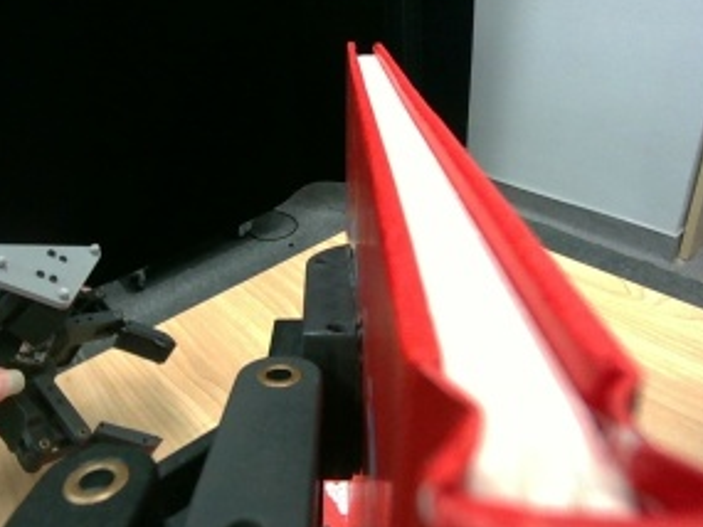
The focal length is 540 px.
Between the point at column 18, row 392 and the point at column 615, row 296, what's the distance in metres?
around 0.46 m
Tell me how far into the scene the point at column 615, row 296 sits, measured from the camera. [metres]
around 0.48 m
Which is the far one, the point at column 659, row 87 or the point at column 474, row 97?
the point at column 474, row 97
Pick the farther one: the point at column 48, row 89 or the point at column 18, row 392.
the point at column 48, row 89
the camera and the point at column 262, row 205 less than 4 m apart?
yes
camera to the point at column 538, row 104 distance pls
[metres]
around 1.64 m
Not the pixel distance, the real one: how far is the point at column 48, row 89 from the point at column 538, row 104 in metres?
around 1.34 m
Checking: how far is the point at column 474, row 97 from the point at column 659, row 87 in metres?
around 0.58 m
